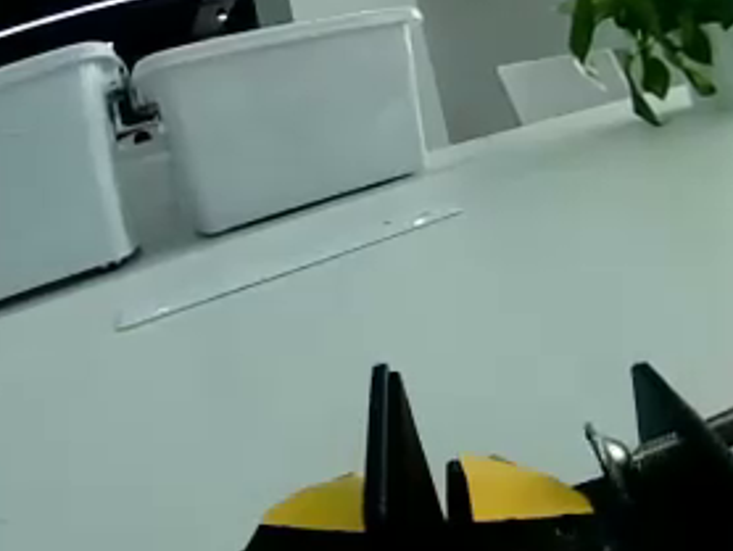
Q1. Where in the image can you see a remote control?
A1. No remote control in view

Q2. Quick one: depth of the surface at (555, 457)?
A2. 14.6 cm

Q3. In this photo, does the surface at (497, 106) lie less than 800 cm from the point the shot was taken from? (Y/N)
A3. Y

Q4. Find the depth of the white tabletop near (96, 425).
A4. 24.0 cm

